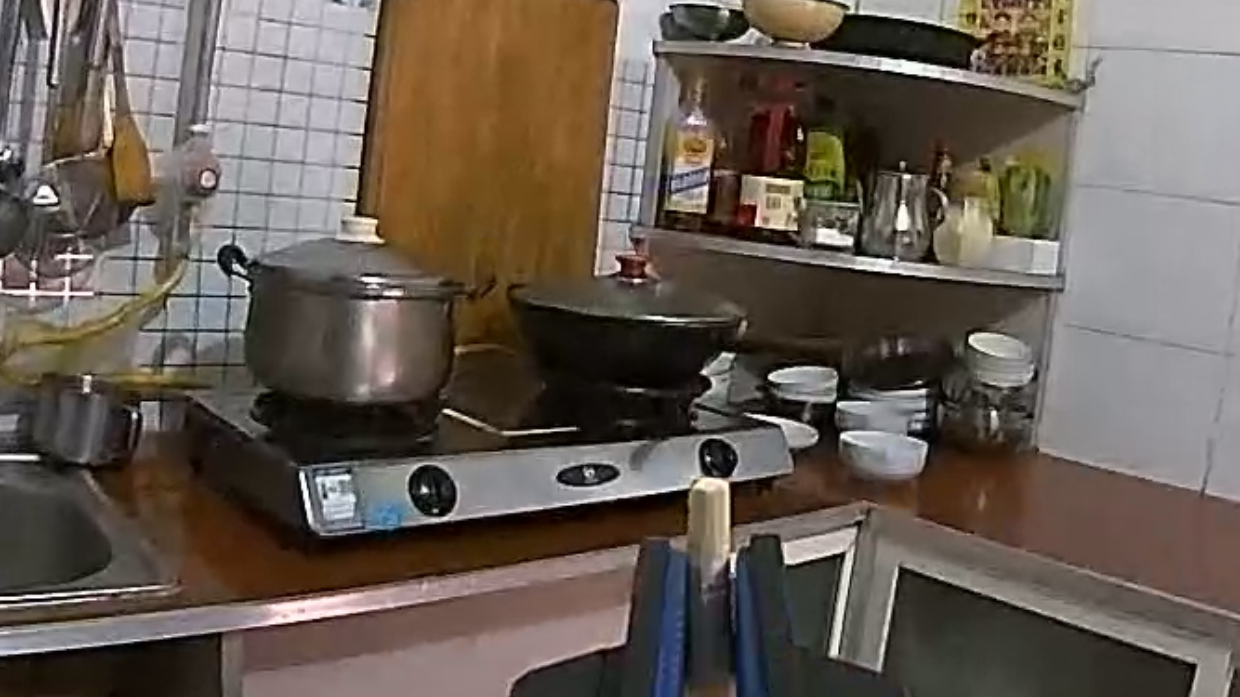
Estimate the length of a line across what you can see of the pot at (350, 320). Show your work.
Actual span ≈ 18.8 cm
Opposite edges: (334, 236), (370, 405)
Span in pixels = sqrt((370 - 334)^2 + (405 - 236)^2) = 173 px
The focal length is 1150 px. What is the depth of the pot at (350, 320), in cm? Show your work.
Depth = focal length * actual span / span in pixels = 1150 * 18.8 / 173 = 125.0 cm
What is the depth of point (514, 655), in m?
1.217
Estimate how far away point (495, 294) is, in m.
1.710
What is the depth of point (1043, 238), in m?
1.954
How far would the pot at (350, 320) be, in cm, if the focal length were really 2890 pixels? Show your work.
Depth = focal length * actual span / span in pixels = 2890 * 18.8 / 173 = 314.1 cm
